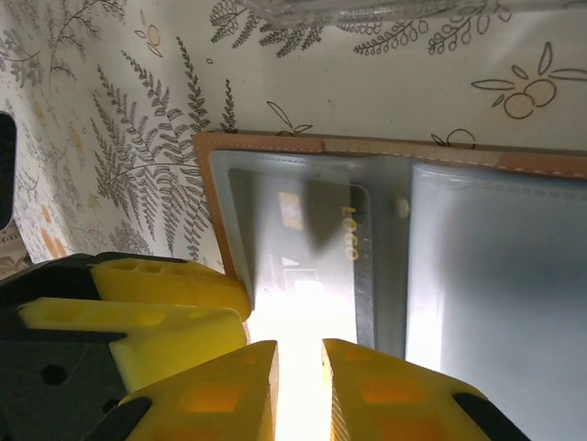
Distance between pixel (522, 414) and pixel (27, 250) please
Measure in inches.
25.4
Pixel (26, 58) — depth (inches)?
9.2
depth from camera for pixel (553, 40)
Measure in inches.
2.5
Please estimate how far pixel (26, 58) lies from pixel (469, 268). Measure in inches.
11.4
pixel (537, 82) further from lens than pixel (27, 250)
nope
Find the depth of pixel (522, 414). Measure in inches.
3.4
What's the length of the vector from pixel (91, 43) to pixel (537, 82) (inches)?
7.3
